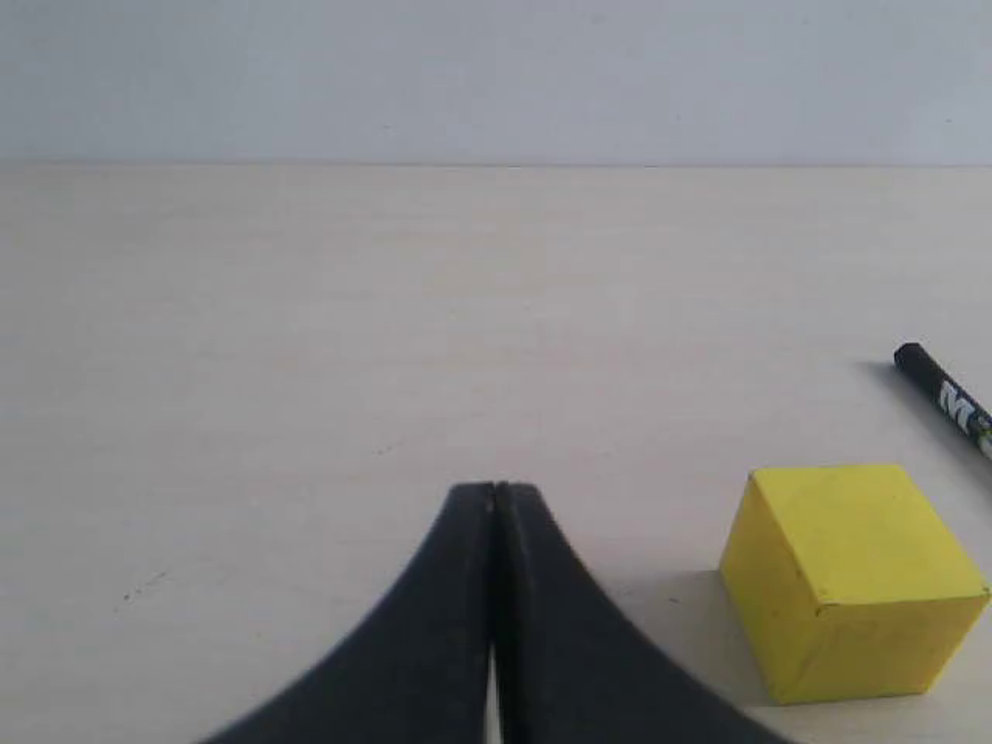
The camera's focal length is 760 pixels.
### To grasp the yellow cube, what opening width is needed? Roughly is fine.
91 millimetres

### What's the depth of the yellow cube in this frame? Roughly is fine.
248 millimetres

